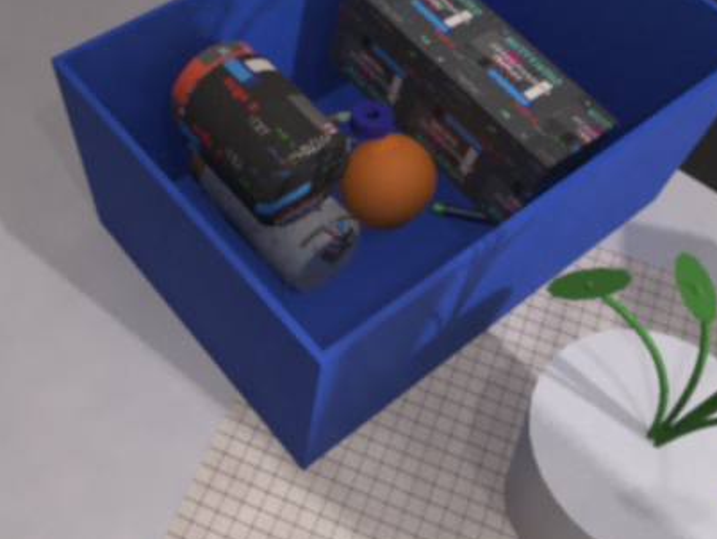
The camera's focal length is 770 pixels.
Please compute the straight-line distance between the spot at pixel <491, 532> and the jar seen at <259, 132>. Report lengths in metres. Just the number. 0.299
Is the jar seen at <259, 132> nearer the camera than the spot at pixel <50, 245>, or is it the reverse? jar seen at <259, 132>
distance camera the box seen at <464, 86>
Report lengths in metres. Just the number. 0.513
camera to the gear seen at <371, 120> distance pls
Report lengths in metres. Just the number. 0.538
